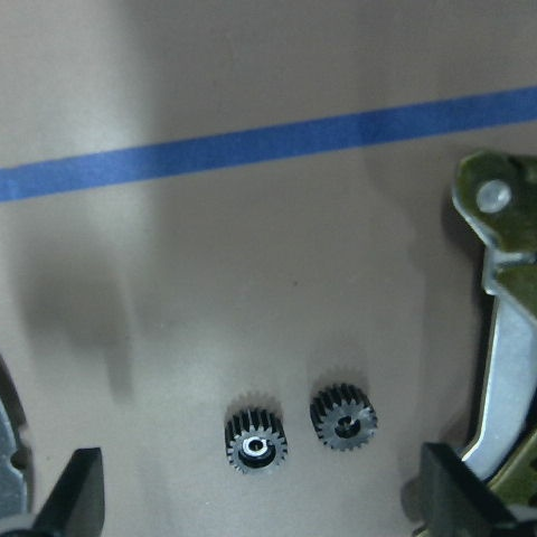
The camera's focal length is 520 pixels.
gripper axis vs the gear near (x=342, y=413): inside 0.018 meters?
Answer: No
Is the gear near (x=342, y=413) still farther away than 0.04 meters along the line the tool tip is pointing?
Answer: No
